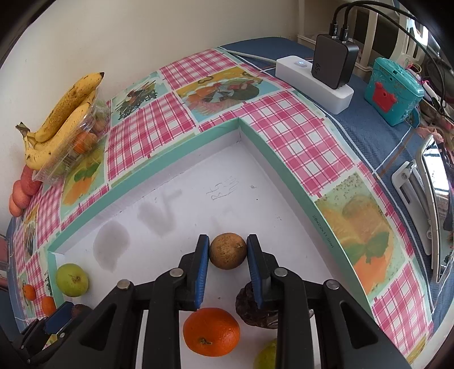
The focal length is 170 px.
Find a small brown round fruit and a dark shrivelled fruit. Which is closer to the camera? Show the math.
Small brown round fruit: at (227, 251), depth ≈ 10.4 cm
Dark shrivelled fruit: at (250, 310), depth ≈ 8.3 cm
Compare the depths: 8.3 < 10.4
Closer: dark shrivelled fruit
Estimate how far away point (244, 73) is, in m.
0.223
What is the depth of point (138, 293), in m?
0.064
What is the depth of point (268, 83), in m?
0.194
